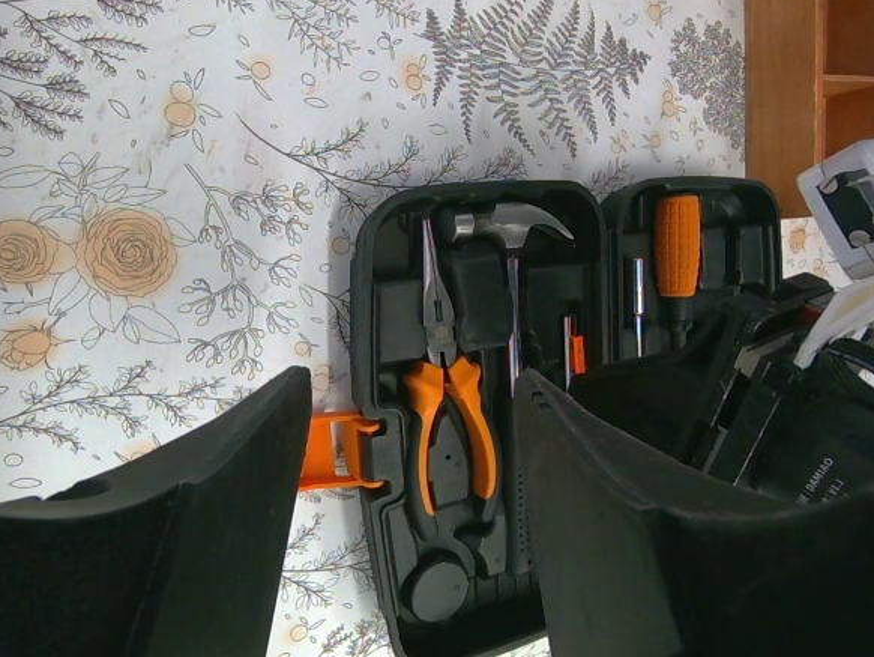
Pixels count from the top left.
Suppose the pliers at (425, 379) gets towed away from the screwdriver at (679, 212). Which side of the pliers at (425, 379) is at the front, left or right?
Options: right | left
left
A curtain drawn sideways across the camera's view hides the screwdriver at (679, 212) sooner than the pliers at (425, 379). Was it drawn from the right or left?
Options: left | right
right
